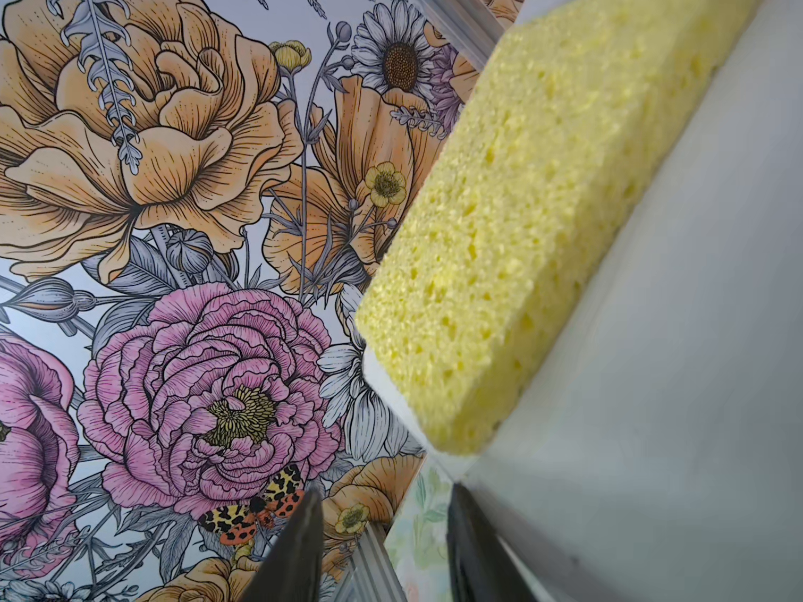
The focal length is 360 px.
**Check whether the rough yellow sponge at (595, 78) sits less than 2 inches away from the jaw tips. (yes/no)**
No

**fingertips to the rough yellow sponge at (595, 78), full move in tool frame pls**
Right 2.1 inches; up 3.7 inches; forward 1.5 inches

